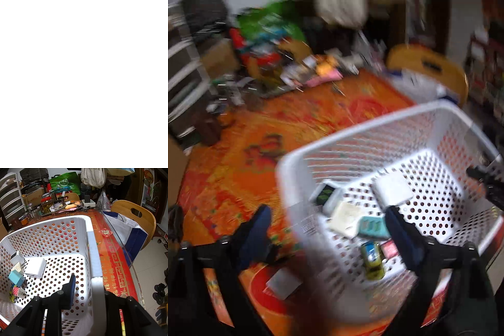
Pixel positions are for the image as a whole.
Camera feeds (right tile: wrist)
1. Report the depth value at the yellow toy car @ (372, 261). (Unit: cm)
19.6 centimeters
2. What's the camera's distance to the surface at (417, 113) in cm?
22.5 centimeters
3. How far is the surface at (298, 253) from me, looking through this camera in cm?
24.4 centimeters
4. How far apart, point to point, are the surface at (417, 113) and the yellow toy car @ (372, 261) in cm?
23.6 centimeters
